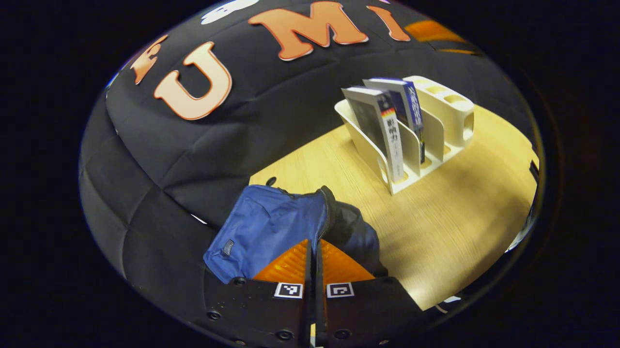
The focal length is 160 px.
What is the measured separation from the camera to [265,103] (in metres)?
0.490

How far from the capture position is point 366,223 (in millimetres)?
298

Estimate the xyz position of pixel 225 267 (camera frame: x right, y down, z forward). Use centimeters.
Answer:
(-20.3, 24.1, 27.3)

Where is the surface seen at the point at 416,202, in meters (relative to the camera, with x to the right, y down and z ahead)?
(0.244, 0.062, 0.289)

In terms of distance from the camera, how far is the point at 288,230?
0.325 m

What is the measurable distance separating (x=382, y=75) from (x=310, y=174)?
1.895ft

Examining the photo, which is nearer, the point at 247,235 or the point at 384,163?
the point at 384,163

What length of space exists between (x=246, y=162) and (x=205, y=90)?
0.429 m

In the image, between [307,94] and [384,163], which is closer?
[384,163]

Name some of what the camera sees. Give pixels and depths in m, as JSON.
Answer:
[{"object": "blue schoolbag", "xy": [271, 227], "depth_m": 0.344}]

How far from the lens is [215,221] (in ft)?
2.444

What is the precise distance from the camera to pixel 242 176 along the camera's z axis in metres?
0.756

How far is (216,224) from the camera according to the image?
757 mm

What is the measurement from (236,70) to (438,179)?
0.704 meters

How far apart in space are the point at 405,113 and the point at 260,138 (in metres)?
0.551

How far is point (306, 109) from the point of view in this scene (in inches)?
21.82

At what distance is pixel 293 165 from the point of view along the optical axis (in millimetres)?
651
